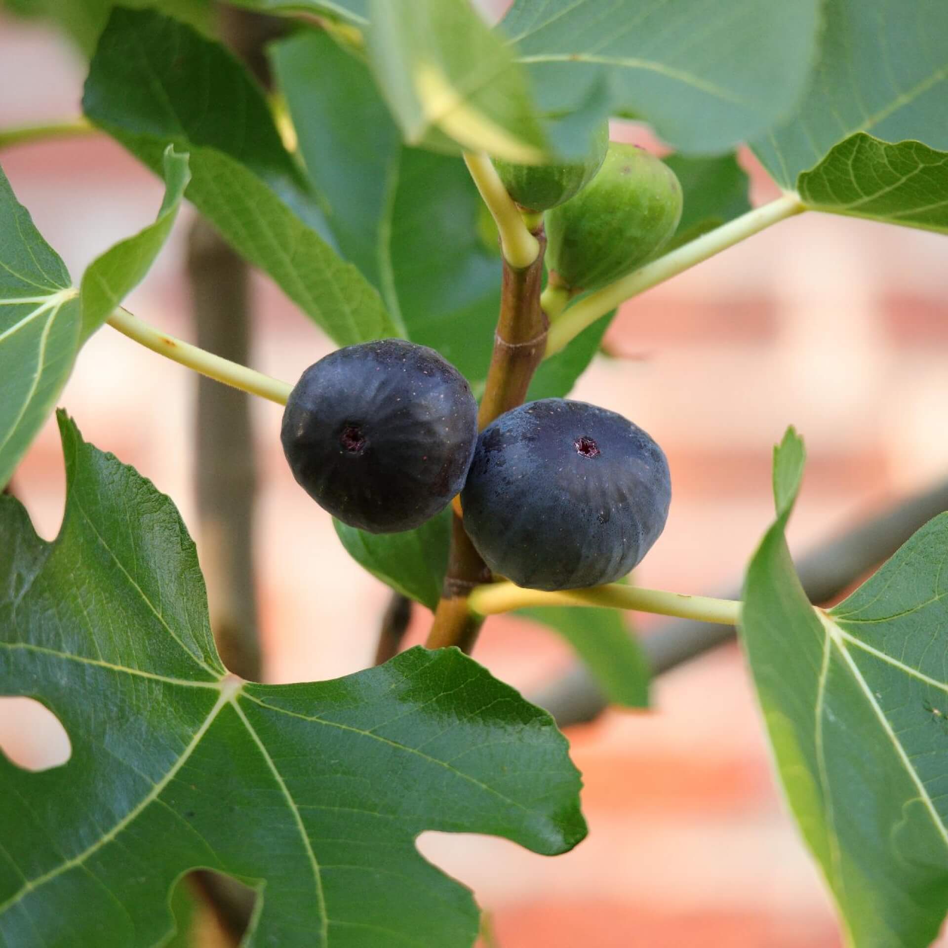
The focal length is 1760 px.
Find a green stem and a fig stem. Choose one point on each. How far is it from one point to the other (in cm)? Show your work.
Green stem: at (606, 597), depth ≈ 37.6 cm
Fig stem: at (494, 404), depth ≈ 38.3 cm
Offset in the image plane ≈ 4.8 cm
Depth offset = 38.3 - 37.6 = 0.7 cm
Total distance = √(offset in the image plane² + depth offset²) = √(4.8² + 0.7²) = 4.9 cm
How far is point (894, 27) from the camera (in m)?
0.435
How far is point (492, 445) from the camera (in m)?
0.364
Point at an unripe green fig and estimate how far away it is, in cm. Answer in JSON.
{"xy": [614, 219], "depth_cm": 37.8}
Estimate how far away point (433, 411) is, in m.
0.350
